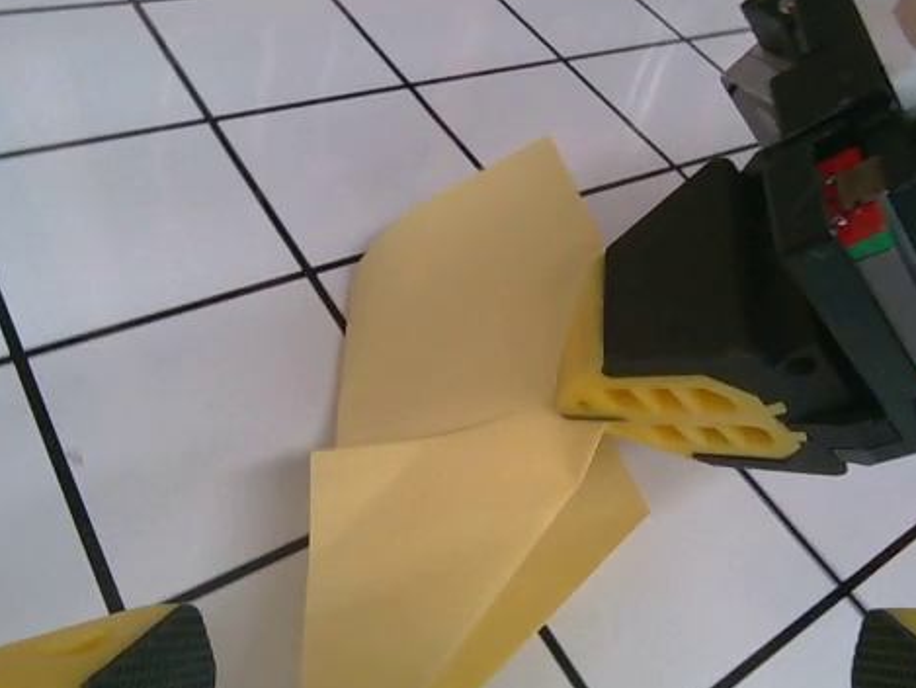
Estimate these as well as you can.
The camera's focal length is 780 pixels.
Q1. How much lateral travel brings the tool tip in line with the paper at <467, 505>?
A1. Maybe 1.5 cm left.

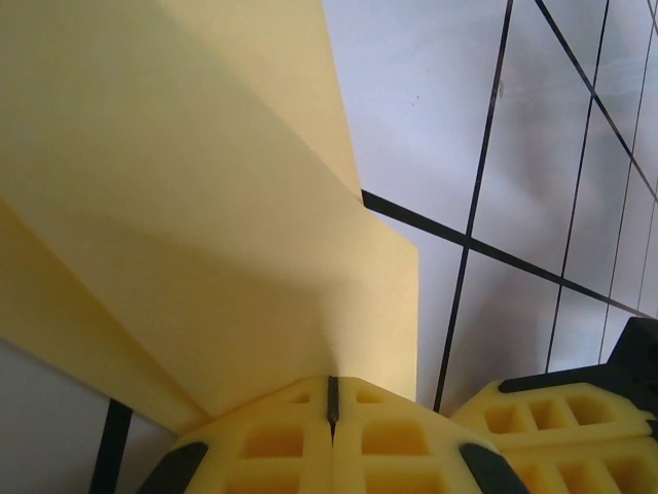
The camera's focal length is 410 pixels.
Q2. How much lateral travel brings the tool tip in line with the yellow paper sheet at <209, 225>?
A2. Maybe 2.3 cm left.

